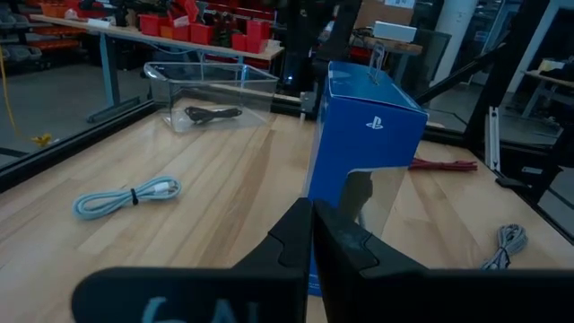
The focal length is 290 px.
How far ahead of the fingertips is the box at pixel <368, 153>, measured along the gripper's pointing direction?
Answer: Around 0.095 metres forward.
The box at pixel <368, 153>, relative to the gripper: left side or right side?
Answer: Going by the photo, right.
